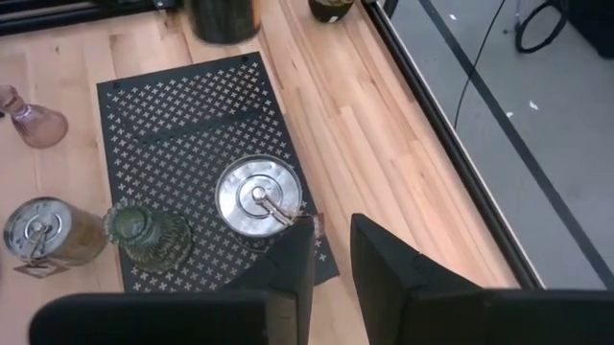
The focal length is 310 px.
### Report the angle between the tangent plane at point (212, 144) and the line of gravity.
~88°

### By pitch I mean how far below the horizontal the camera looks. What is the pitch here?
~67°

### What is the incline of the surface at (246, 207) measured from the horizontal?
~4°

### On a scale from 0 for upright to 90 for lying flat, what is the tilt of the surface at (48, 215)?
~86°

